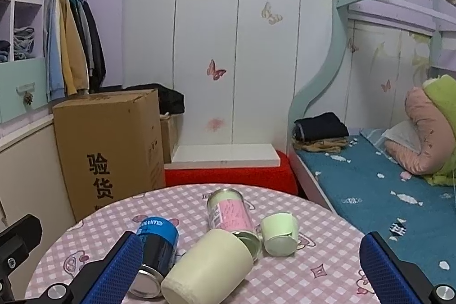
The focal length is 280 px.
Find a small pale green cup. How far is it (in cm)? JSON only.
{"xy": [279, 232], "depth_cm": 40.1}
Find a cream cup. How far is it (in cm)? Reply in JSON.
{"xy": [208, 272], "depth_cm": 30.0}
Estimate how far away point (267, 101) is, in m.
1.85
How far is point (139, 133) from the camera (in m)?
1.09
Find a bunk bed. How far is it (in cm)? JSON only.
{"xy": [453, 209], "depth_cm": 103.4}
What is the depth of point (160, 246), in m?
0.35
